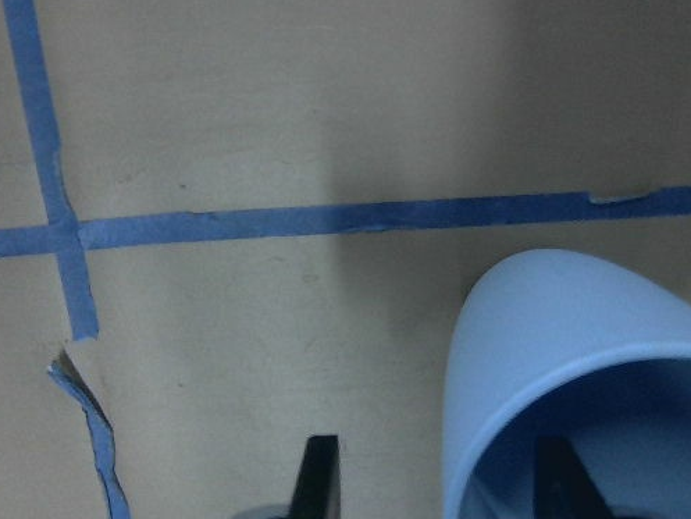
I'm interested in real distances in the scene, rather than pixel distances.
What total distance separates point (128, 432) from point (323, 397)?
0.075m

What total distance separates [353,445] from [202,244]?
92 millimetres

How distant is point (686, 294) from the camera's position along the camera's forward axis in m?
0.214

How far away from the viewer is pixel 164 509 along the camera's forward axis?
0.840 feet

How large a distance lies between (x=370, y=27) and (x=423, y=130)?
0.117ft

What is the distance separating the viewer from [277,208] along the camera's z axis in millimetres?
217

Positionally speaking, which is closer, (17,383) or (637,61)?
(637,61)

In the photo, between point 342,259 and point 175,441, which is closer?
point 342,259

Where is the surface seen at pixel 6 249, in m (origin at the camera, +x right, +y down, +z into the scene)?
(-0.116, -0.003, 0.229)

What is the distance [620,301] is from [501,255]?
0.233 feet

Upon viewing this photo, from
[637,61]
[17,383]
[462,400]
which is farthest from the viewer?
[17,383]

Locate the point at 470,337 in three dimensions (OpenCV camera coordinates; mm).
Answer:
(34, 21, 174)

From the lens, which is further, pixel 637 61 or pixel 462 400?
pixel 637 61

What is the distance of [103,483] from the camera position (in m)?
0.254

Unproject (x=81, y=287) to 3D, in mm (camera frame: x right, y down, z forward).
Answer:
(-92, 10, 231)

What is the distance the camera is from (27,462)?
0.254 metres

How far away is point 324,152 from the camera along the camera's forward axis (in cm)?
21.1

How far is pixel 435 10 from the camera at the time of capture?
0.195 metres

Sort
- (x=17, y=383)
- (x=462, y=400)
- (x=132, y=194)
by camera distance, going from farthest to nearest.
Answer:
(x=17, y=383) → (x=132, y=194) → (x=462, y=400)

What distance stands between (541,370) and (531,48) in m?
0.117

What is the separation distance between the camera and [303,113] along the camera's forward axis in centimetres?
20.8

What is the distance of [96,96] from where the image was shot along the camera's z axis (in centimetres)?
21.2

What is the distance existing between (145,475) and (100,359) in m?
0.049
